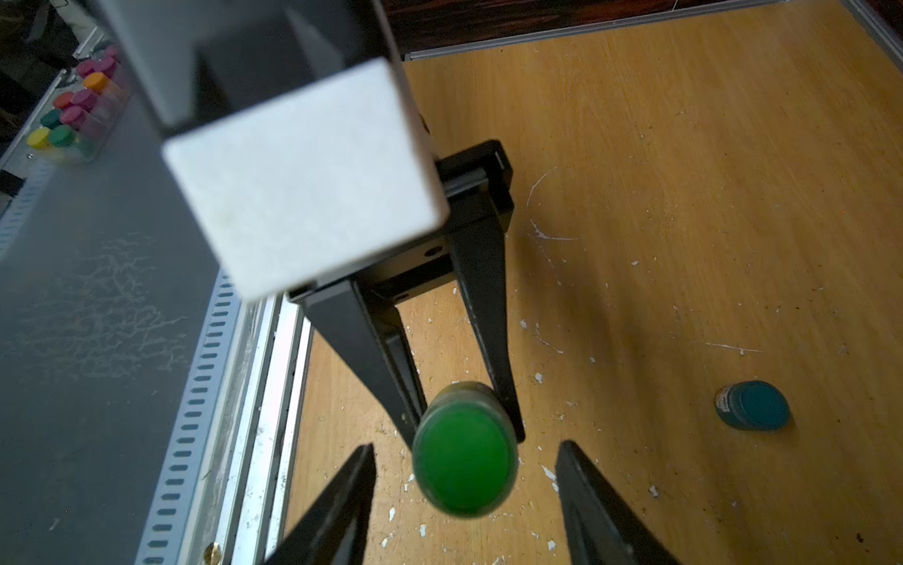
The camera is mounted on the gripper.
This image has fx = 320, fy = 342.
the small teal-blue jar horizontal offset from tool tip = 0.220 metres to the right
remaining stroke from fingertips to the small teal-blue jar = 0.111 metres
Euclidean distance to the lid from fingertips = 0.003 metres
